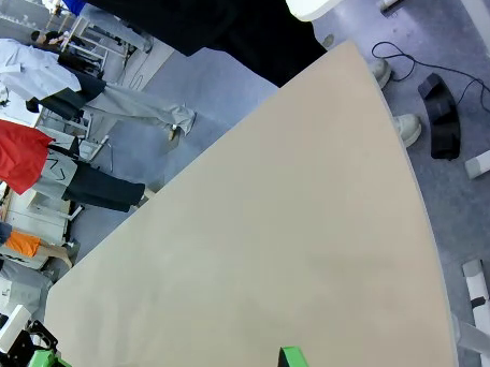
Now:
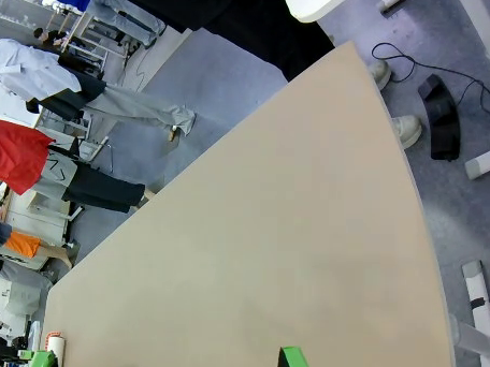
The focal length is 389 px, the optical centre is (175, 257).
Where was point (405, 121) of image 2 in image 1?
[405, 120]
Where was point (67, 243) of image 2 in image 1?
[67, 242]
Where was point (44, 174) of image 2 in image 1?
[44, 173]
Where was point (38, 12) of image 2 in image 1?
[37, 11]
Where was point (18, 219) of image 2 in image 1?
[19, 218]
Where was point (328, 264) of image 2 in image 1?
[328, 263]
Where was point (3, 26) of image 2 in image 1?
[3, 25]
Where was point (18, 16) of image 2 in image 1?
[18, 16]
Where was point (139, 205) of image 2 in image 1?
[139, 204]
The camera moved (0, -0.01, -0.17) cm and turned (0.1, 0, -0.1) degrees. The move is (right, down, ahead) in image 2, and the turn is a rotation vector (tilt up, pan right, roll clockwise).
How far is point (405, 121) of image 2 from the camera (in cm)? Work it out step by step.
In image 1: (405, 120)
Lens distortion: too large to triangulate
Estimated depth: about 113.7 cm
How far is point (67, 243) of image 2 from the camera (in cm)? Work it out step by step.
In image 1: (67, 242)
Lens distortion: small
With the camera's turn undone = (67, 242) rotated by (-0.1, 0, 0.1) degrees = (67, 242)
Shift in y = 242 - 243 = -1 px, too small to triangulate
Estimated depth: about 477.3 cm
